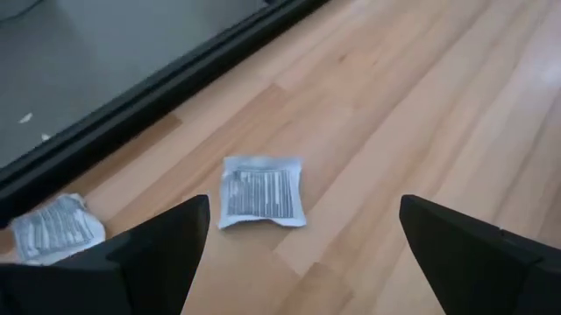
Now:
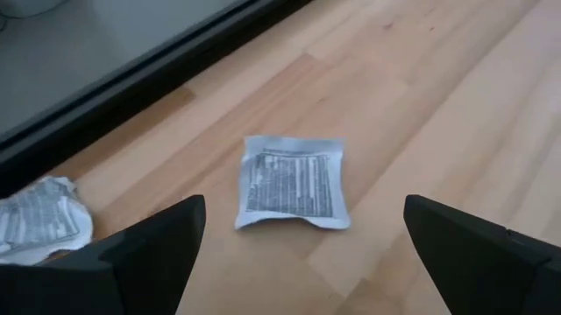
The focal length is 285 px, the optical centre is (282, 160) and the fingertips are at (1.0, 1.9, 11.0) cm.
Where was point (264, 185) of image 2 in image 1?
[240, 195]
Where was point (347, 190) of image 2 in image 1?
[304, 196]
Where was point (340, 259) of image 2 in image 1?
[298, 249]
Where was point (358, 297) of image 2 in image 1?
[312, 275]
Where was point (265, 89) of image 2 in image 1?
[239, 115]
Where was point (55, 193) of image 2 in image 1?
[71, 207]
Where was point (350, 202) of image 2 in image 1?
[306, 205]
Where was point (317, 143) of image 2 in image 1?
[280, 160]
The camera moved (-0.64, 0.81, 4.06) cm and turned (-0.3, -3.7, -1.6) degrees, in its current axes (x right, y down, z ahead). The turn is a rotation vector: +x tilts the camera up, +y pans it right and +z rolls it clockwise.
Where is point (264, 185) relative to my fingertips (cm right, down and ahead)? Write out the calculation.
Match in image 1: (240, 195)
Lens distortion: small
Corrected for the turn = (240, 195) rotated by (0.3, 3.7, 1.6) degrees = (258, 192)
Parallax in y = 192 − 185 = 7 px, too small to triangulate
Depth by eye ≈ 13.8 cm
Right of the camera = (x − centre x) × depth / focal length = (264 − 282) × 13.8 / 285 = -0.9 cm
Down from the camera = (y − centre y) × depth / focal length = (185 − 160) × 13.8 / 285 = 1.2 cm
From the fingertips = (right, down, depth) − fingertips = (-0.9, 1.2, 13.8) − (1.0, 1.9, 11.0) = (-1.9, -0.7, 2.8) cm
Is that point where the fingertips would close? no
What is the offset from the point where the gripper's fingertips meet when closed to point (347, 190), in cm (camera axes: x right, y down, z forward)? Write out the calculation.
Match in image 1: (304, 196)
Lens distortion: small
Corrected for the turn = (304, 196) rotated by (0.3, 3.7, 1.6) degrees = (322, 196)
Parallax in x = 322 − 347 = -25 px
Pixels from centre = 322 − 282 = 40 px
Depth = (focal length × move right − pixels from centre × move ahead) / parallax = (285 × (-0.64) − 40 × 4.06) / (-25) = (-182.4 − 162.4) / (-25) = -344.8 / (-25) = 13.8 cm
Right of the camera = (x − centre x) × depth / focal length = (347 − 282) × 13.8 / 285 = 3.1 cm
Down from the camera = (y − centre y) × depth / focal length = (190 − 160) × 13.8 / 285 = 1.5 cm
From the fingertips = (right, down, depth) − fingertips = (3.1, 1.5, 13.8) − (1.0, 1.9, 11.0) = (2.1, -0.4, 2.8) cm
Is that point where the fingertips would close? no
